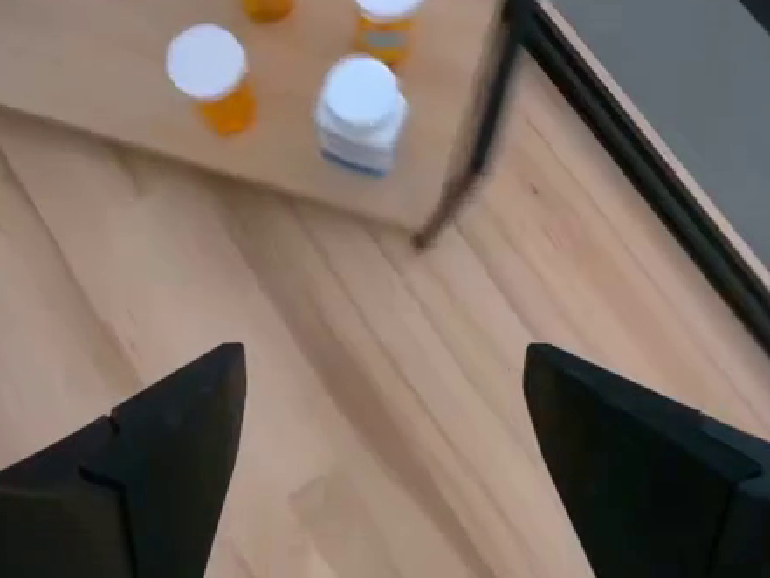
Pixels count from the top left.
Shift needed to aim at the white cap seen at (208, 65), excluding any forward motion?
Options: left by 8.5 cm; down by 4.9 cm | right by 8.5 cm; down by 4.9 cm | left by 8.5 cm; up by 4.9 cm | right by 8.5 cm; up by 4.9 cm
left by 8.5 cm; up by 4.9 cm
how much further forward from fingertips to the white cap seen at (208, 65)
Options: 42.8 cm | 25.1 cm | 8.7 cm | 14.8 cm
25.1 cm
What is the fingertip distance to the white bottle seen at (364, 105)?
Options: 88.6 cm | 22.1 cm | 44.2 cm | 11.0 cm
22.1 cm
